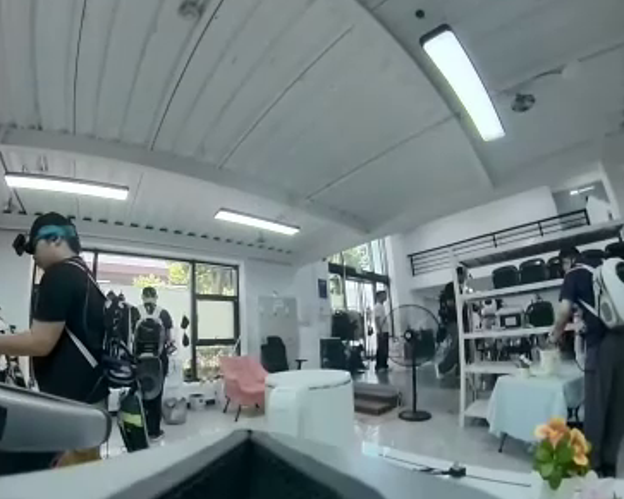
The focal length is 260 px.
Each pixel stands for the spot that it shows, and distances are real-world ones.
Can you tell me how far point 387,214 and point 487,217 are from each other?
414.3 cm

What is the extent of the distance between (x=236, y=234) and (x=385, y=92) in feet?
10.195

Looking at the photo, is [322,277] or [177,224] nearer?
[177,224]

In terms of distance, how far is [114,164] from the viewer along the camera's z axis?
1958 millimetres

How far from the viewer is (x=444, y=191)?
344.7 cm

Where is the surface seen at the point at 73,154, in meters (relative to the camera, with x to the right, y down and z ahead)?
(-1.937, -0.941, 1.641)

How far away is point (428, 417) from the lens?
2.681 m

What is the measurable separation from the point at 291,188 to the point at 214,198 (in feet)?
3.175

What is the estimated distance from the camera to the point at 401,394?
134.06 inches

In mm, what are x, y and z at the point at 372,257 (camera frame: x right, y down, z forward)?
(1396, 159, 6147)

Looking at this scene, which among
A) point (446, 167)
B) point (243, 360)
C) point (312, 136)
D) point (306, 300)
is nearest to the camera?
point (312, 136)

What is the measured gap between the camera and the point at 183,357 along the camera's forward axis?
12.463 ft

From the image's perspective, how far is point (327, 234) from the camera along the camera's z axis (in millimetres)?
4687

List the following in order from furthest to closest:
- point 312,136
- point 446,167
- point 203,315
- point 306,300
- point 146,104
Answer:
1. point 306,300
2. point 203,315
3. point 446,167
4. point 312,136
5. point 146,104

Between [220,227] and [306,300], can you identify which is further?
[306,300]

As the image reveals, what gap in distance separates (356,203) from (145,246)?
324.2 centimetres

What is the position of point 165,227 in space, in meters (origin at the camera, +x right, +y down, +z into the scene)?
(-2.217, -0.408, 3.647)

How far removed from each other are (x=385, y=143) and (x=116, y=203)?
318.9 centimetres

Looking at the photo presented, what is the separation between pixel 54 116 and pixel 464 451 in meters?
4.408

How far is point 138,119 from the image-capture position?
5.873ft

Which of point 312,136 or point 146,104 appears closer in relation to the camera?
point 146,104

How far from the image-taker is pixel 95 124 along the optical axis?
1.670m

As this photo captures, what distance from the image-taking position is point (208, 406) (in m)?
3.476
